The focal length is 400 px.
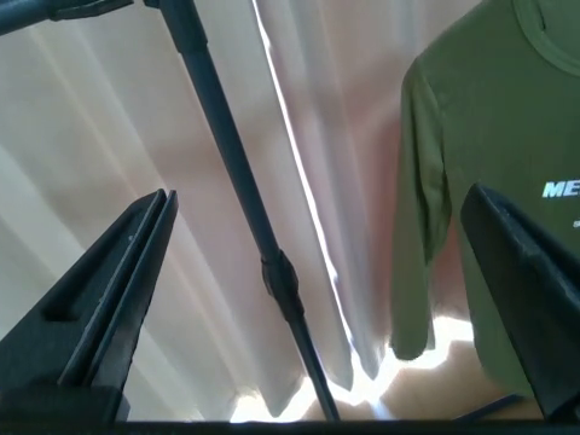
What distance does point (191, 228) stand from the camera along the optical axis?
721 millimetres

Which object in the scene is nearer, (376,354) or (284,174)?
(284,174)

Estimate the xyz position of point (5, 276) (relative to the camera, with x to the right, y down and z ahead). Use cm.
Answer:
(-53.8, 11.1, 72.2)

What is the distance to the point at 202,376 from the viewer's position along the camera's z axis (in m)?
1.003

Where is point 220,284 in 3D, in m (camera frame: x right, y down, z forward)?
(-0.146, 0.139, 0.809)

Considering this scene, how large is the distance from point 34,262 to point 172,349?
0.368 metres

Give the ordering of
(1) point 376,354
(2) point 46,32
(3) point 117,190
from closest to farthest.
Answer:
1. (2) point 46,32
2. (3) point 117,190
3. (1) point 376,354

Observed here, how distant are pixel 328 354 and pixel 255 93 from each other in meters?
0.698

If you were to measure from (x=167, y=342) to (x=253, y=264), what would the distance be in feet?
1.005

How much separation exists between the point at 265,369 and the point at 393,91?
73.5 cm

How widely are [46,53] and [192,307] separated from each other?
549mm

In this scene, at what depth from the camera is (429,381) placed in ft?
3.407

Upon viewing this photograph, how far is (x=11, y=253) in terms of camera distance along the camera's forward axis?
2.299ft

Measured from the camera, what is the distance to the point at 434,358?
3.549ft

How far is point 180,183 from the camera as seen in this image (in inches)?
26.29

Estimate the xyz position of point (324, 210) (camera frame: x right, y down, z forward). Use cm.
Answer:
(6.4, -1.3, 74.5)

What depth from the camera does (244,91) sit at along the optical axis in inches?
23.40

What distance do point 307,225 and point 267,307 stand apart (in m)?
0.247

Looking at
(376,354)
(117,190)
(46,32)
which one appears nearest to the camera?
(46,32)

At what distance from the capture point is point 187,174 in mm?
666

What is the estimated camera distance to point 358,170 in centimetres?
71.1

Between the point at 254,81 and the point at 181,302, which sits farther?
the point at 181,302

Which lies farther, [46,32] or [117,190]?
[117,190]
